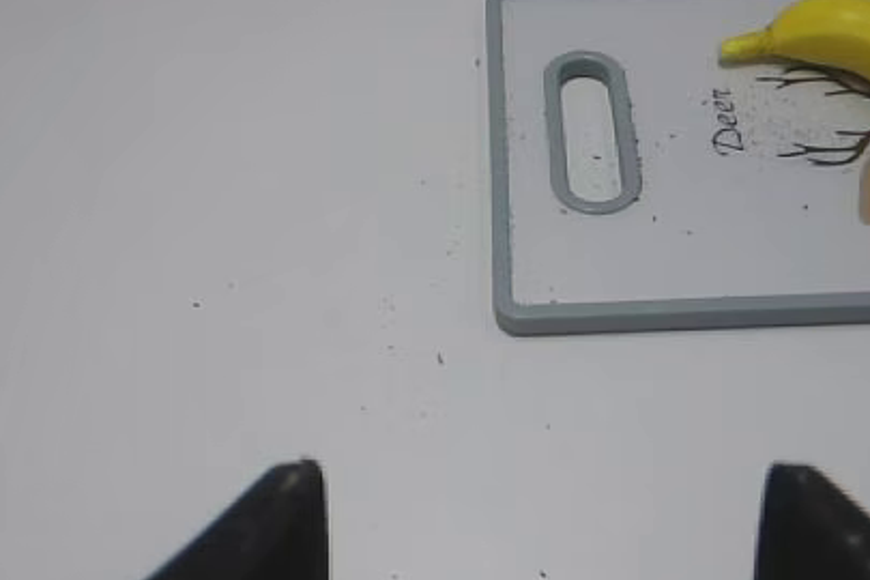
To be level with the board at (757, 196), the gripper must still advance 34.0 cm.
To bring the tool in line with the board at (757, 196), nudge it right.
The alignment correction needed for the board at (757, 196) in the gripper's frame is 9.9 cm to the right and 6.1 cm down.
